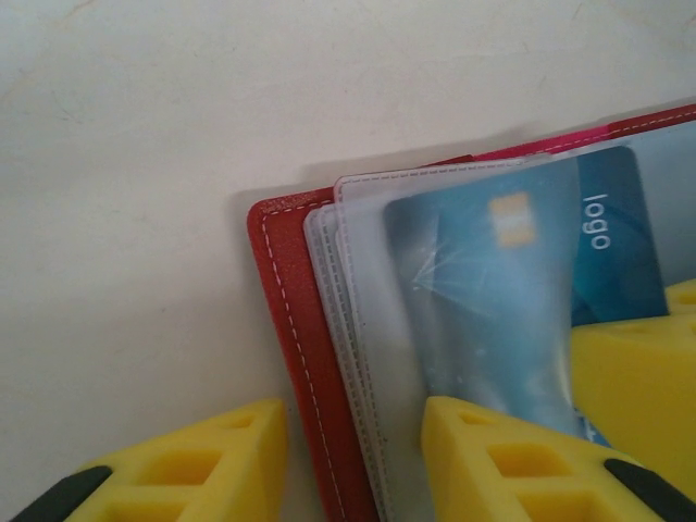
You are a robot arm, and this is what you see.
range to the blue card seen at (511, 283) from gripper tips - 5 cm
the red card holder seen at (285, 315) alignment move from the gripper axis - left 1 cm, then up 2 cm
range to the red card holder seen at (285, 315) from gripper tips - 3 cm
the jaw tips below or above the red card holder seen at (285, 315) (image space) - below
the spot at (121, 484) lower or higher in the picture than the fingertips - lower
